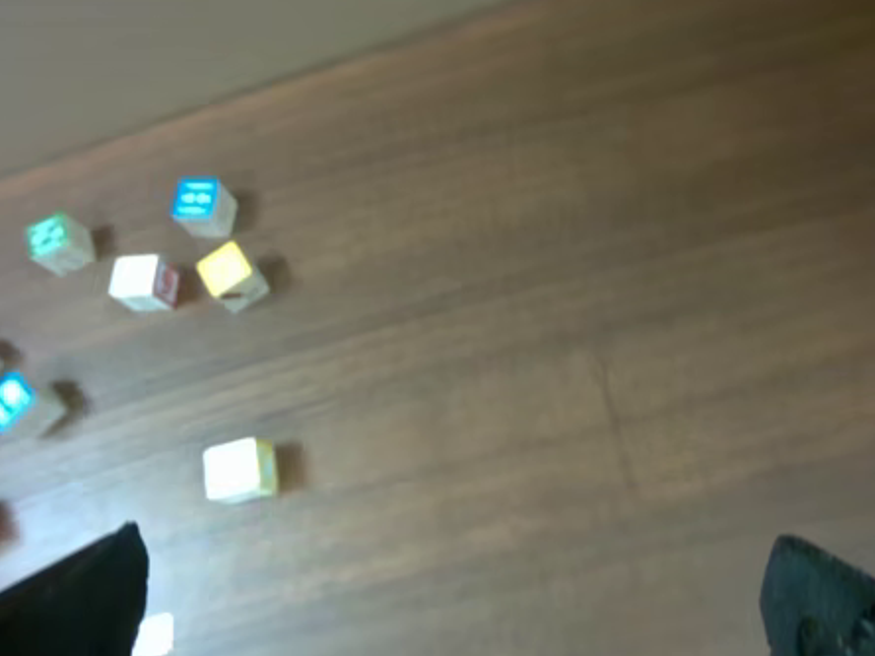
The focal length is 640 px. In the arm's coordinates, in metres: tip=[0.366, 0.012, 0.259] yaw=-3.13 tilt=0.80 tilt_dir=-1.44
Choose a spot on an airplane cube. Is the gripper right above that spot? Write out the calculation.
Airplane cube: pixel (235, 282)
Where the gripper would land: (519, 574)
Error right in the image ≈ -0.180 m
Error up in the image ≈ 0.178 m
Image right, in the arm's axes = (cos(yaw), sin(yaw)) = (cos(-3.13), sin(-3.13)) = (-1.000, -0.012)
Image up, in the arm's axes = (-sin(yaw), cos(yaw)) = (0.012, -1.000)
Move = error right × image right + error up × image up = -0.180 × (-1.000, -0.012) + 0.178 × (0.012, -1.000) = (0.182, -0.176) m
New position = tip + move = (0.366, 0.012) + (0.182, -0.176) = (0.548, -0.164) m
Length of the move = √(0.182² + (-0.176)²) = 0.253 m
Lined up (within 0.02 m)? 0.253 ≥ 0.02, so no
